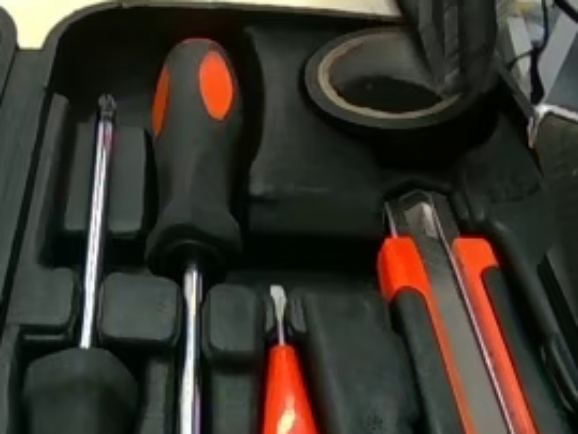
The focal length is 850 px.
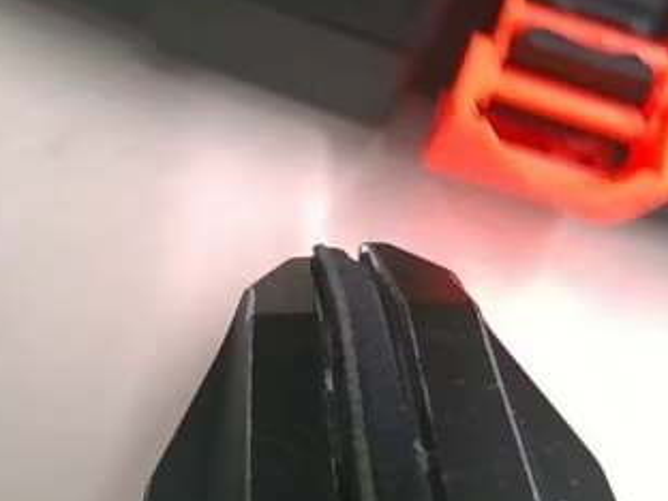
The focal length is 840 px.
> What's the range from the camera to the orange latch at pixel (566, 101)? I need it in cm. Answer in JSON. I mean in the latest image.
{"result_cm": 9.9}
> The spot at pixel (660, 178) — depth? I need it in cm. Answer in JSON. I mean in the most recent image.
{"result_cm": 9.6}
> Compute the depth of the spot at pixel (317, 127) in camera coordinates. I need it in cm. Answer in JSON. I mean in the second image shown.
{"result_cm": 12.3}
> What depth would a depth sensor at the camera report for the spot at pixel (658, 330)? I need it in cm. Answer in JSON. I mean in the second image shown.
{"result_cm": 11.7}
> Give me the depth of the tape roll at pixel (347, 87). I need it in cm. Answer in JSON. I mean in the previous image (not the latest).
{"result_cm": 24.3}
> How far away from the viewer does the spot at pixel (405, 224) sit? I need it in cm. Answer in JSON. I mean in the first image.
{"result_cm": 21.5}
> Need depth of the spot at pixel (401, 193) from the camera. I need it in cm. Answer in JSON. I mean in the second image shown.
{"result_cm": 12.0}
